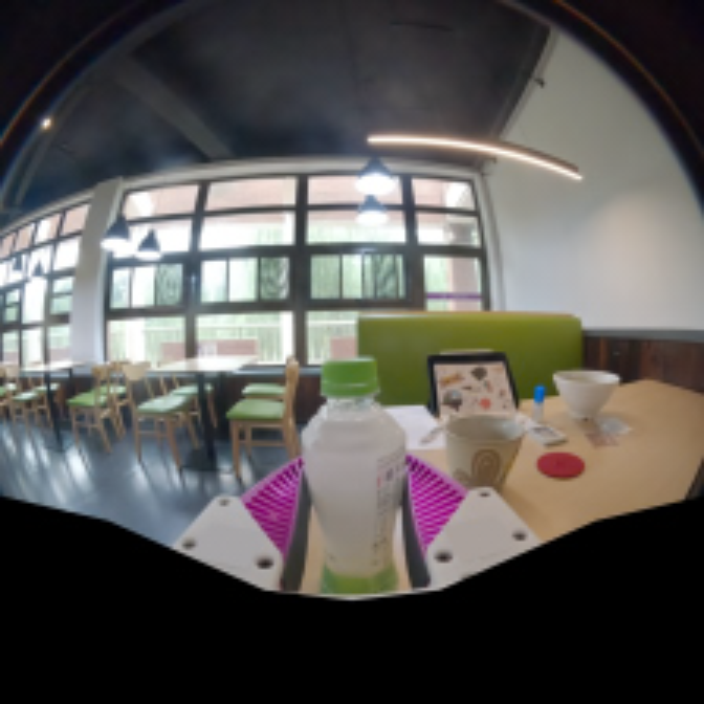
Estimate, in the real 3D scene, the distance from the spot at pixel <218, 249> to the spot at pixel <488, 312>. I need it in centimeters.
298.0 centimeters
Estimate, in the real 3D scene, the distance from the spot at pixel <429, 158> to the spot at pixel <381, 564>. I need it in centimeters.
381.5 centimeters
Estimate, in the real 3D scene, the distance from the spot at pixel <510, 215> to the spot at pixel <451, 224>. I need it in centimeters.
89.7 centimeters
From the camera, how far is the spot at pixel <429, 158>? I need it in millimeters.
2771 millimeters
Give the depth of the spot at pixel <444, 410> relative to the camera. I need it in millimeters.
650 millimeters
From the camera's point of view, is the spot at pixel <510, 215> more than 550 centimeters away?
no
